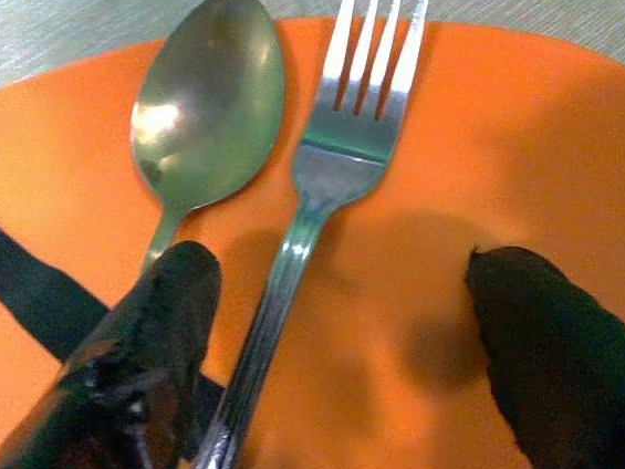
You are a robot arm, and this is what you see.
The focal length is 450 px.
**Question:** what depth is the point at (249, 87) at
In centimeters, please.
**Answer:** Somewhere near 11.6 cm.

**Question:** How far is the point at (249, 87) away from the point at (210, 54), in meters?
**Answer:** Close to 0.014 m.

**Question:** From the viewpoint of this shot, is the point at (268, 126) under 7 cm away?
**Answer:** No

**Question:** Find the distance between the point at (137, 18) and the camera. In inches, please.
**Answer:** I'd estimate 5.8 in.

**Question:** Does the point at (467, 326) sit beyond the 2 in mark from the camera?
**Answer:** Yes

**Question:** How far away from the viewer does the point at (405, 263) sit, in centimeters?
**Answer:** The camera is 10.7 cm from the point at (405, 263).

